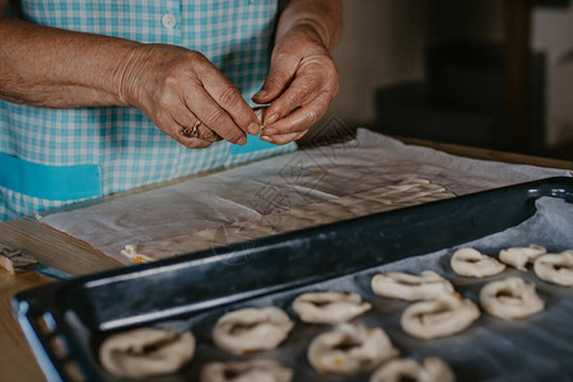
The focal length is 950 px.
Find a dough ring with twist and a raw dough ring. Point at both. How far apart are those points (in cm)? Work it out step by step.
Dough ring with twist: at (350, 349), depth ≈ 71.9 cm
Raw dough ring: at (147, 352), depth ≈ 73.1 cm
Gap in the image plane ≈ 15.7 cm
Depth gap = 73.1 − 71.9 = 1.2 cm
Distance = √(gap in the image plane² + depth gap²) = √(15.7² + 1.2²) = 15.7 cm
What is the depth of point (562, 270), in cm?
80.0
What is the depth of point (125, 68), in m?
0.955
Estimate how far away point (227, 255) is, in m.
0.766
